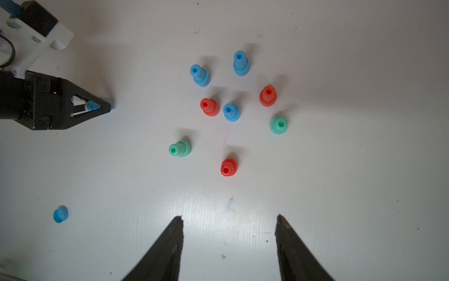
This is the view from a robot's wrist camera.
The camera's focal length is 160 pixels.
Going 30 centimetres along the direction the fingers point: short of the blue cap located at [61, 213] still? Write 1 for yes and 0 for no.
0
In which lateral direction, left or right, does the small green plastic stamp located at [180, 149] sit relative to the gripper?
left
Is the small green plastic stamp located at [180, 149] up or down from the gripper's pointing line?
down
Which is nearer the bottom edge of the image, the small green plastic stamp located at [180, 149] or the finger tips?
the finger tips
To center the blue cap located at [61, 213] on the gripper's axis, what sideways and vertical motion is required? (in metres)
0.330 metres left and 0.175 metres down
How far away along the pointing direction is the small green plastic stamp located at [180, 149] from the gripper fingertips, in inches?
6.0 inches
